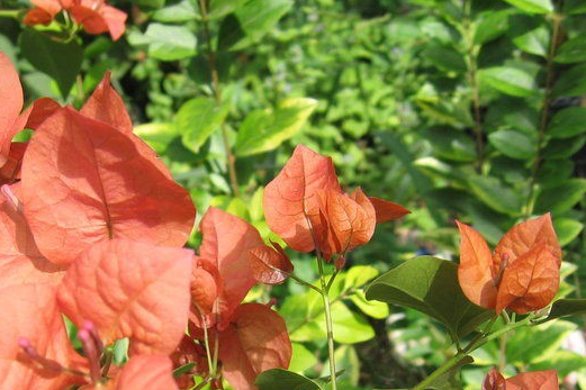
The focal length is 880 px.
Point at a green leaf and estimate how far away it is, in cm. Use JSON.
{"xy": [430, 293], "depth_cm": 21.4}
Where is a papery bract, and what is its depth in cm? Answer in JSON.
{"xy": [98, 190], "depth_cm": 19.4}
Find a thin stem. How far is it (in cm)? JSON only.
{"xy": [544, 112], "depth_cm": 38.7}
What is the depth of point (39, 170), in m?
0.19
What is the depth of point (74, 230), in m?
0.20
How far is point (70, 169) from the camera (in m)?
0.19
